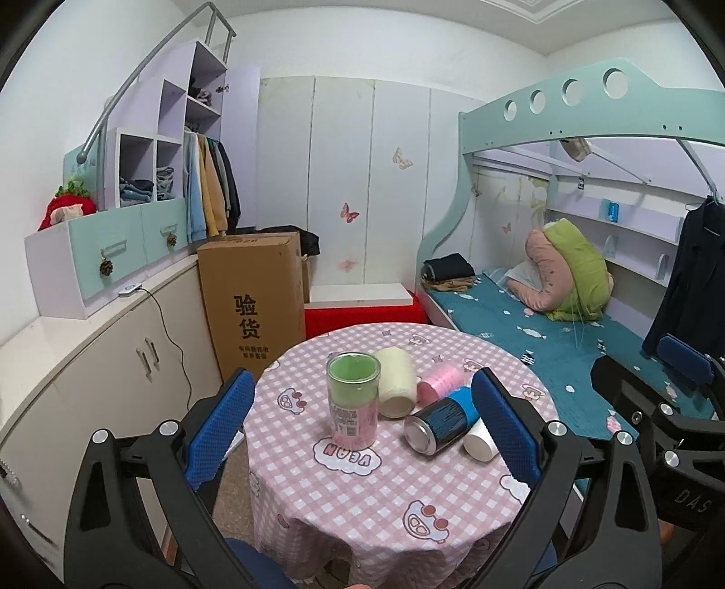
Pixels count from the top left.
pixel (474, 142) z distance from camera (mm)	1493
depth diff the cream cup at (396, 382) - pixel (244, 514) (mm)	-314
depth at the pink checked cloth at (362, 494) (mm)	279
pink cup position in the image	(439, 384)
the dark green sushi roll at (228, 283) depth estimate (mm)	Dark green sushi roll not found
